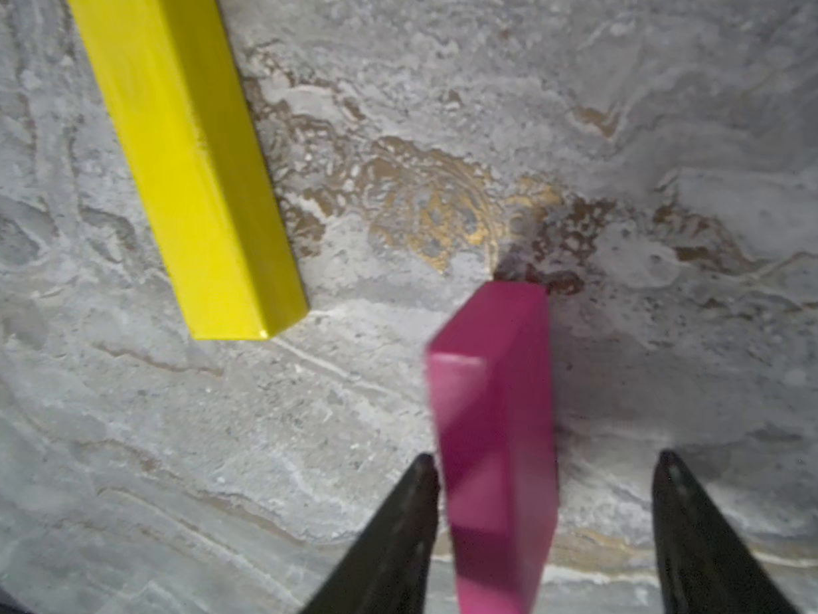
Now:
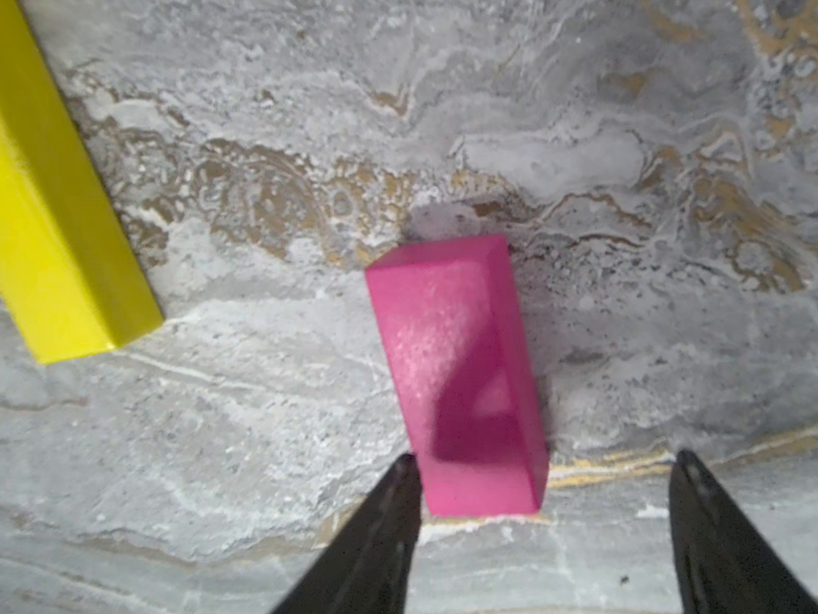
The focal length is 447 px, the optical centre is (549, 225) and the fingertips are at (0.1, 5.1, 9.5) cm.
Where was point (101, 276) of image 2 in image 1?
[262, 267]
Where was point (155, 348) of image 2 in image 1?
[295, 336]
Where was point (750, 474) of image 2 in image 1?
out of view
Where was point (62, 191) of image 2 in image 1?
[233, 175]
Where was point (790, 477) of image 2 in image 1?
out of view
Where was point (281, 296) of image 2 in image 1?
[433, 307]
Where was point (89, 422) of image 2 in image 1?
[222, 392]
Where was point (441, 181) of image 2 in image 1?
[641, 215]
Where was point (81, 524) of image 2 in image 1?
[202, 481]
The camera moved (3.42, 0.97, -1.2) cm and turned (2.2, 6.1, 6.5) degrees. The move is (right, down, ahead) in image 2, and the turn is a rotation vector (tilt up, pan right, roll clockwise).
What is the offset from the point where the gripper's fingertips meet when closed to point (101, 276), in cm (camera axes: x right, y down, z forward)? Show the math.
In image 1: (262, 267)
Lens distortion: small
Without the rotation = (262, 267) rotated by (-2.2, -6.1, -6.5) degrees = (196, 326)
Disparity in x = 196 - 101 = 95 px
Pixels from centre = 196 - 549 = -353 px
Depth = (focal length × move right - pixels from centre × move ahead) / disparity = (447 × 3.42 - (-353) × (-1.2)) / 95 = (1528.74 - 423.6) / 95 = 1105.14 / 95 = 11.6 cm
Right of the camera = (x - centre x) × depth / focal length = (101 - 549) × 11.6 / 447 = -11.6 cm
Down from the camera = (y - centre y) × depth / focal length = (276 - 225) × 11.6 / 447 = 1.3 cm
Offset = (right, down, depth) - fingertips = (-11.6, 1.3, 11.6) - (0.1, 5.1, 9.5) = (-11.7, -3.8, 2.1) cm
Between the fingers? no
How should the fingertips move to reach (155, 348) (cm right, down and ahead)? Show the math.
In image 1: (295, 336)
Lens distortion: small
Without the rotation = (295, 336) rotated by (-2.2, -6.1, -6.5) degrees = (241, 396)
Disparity in x = 241 - 155 = 86 px
Pixels from centre = 241 - 549 = -308 px
Depth = (focal length × move right - pixels from centre × move ahead) / disparity = (447 × 3.42 - (-308) × (-1.2)) / 86 = (1528.74 - 369.6) / 86 = 1159.14 / 86 = 13.5 cm
Right of the camera ≈ -11.9 cm
Down from the camera ≈ 3.5 cm
Offset = (right, down, depth) - fingertips = (-11.9, 3.5, 13.5) - (0.1, 5.1, 9.5) = (-12.0, -1.6, 4.0) cm
Between the fingers? no
